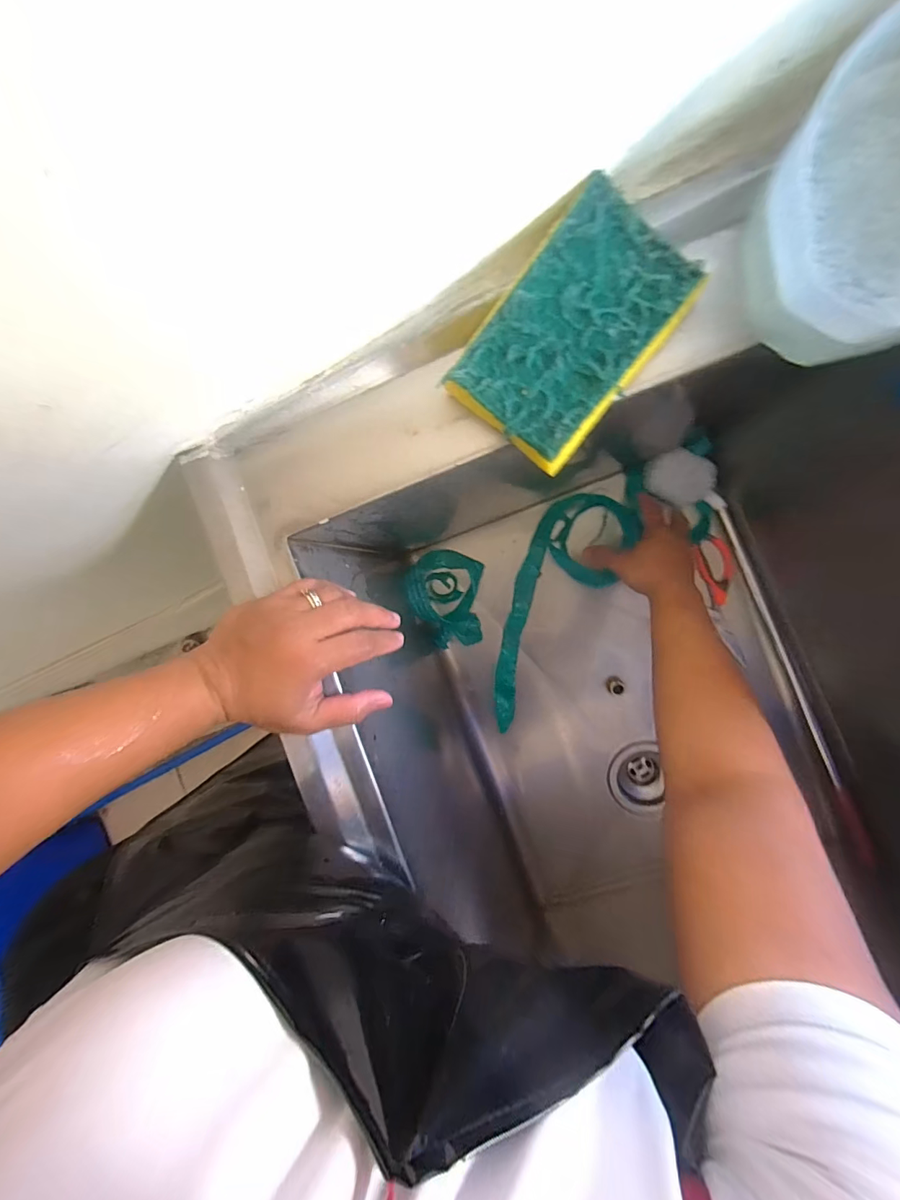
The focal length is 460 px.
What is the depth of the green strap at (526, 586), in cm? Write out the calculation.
Opposite edges: (615, 499), (497, 727)
Real size ~ 38.5 cm
Apparent size = sqrt((615 - 497)**2 + (727 - 499)**2) = 257 px
Depth = focal length * real size / apparent size = 460 * 38.5 / 257 = 68.9 cm
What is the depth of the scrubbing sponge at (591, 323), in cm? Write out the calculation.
Opposite edges: (647, 226), (486, 424)
Real size ~ 16.0 cm
Apparent size = sqrt((647 - 486)**2 + (424 - 226)**2) = 255 px
Depth = focal length * real size / apparent size = 460 * 16.0 / 255 = 28.9 cm
